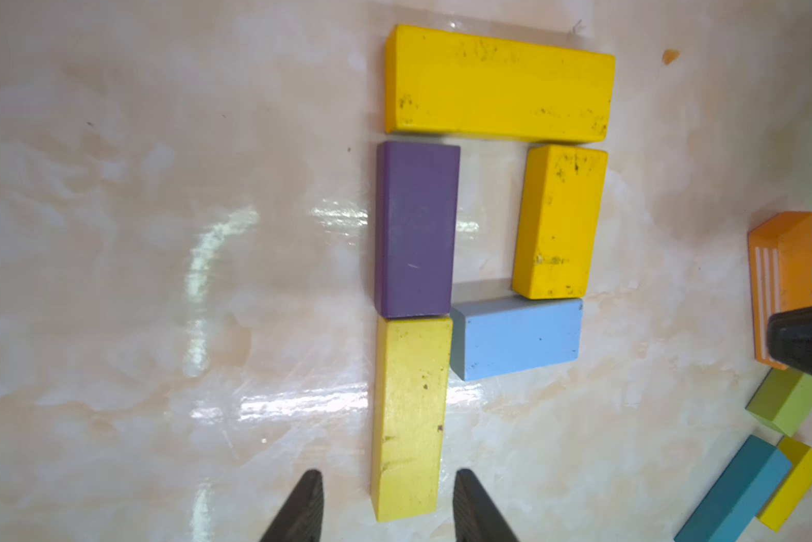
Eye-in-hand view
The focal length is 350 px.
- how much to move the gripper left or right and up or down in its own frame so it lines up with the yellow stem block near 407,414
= 0.7cm right, then 2.1cm down.
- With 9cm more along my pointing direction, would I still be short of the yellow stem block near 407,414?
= Nope.
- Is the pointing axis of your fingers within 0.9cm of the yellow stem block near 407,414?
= Nope.
